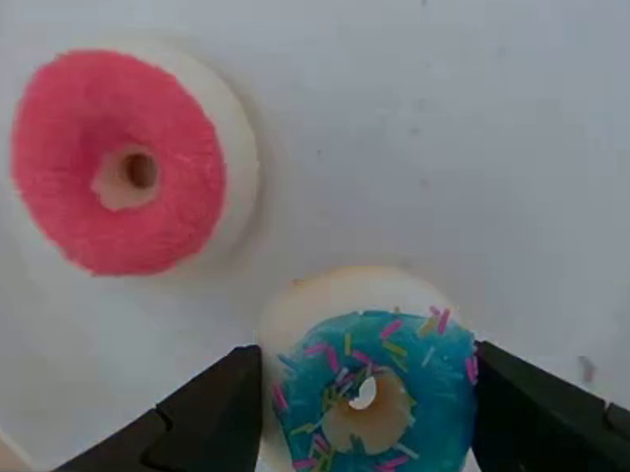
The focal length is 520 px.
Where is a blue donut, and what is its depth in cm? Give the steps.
Pixel: (398, 348)
Opposite edges: (279, 424), (474, 415)
Size in the image = √((474 − 279)² + (424 − 415)²) = 195 px
Actual size ≈ 3.5 cm
Depth = focal length × actual size ÷ size in the image = 520 × 3.5 ÷ 195 = 9.3 cm
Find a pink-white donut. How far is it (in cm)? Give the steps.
Pixel: (134, 155)
Opposite edges: (13, 177), (254, 141)
Size in the image = √((254 − 13)² + (177 − 141)²) = 244 px
Actual size ≈ 4.7 cm
Depth = focal length × actual size ÷ size in the image = 520 × 4.7 ÷ 244 = 10.0 cm
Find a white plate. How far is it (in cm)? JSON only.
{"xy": [535, 128], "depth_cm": 11.5}
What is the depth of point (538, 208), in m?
0.119
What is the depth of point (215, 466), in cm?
7.0
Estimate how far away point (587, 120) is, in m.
0.115
